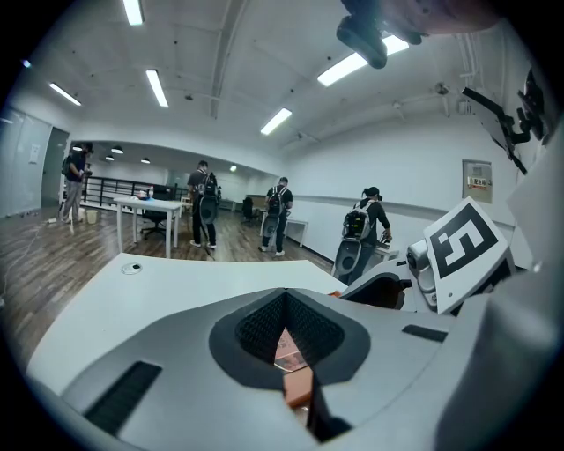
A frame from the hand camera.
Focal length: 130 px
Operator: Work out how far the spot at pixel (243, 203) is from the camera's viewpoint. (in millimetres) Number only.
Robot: 5141
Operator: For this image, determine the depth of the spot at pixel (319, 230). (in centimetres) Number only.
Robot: 318.9
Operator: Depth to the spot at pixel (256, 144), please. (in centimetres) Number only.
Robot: 393.0
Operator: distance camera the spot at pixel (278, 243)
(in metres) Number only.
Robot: 2.716
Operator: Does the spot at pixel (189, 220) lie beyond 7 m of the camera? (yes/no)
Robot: no
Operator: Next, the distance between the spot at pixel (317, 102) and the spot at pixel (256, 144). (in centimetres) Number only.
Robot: 239.0
